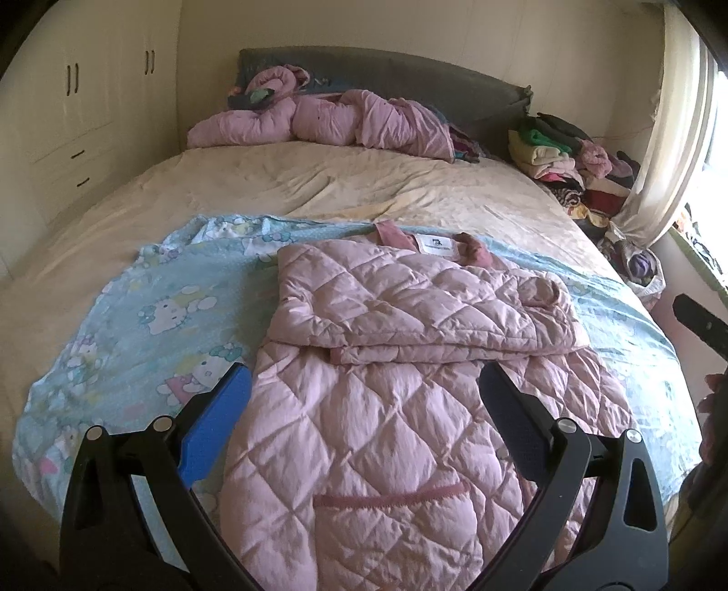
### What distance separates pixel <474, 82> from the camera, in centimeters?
Roughly 144.5 centimeters.

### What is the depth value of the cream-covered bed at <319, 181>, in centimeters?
It's about 80.7 centimeters away.

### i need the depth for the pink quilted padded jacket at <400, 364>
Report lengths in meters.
The camera is 0.317 meters from the pink quilted padded jacket at <400, 364>.

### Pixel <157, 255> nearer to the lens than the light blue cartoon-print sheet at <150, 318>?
No

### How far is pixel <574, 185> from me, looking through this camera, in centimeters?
Close to 126.5 centimeters.

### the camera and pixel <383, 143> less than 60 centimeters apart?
No

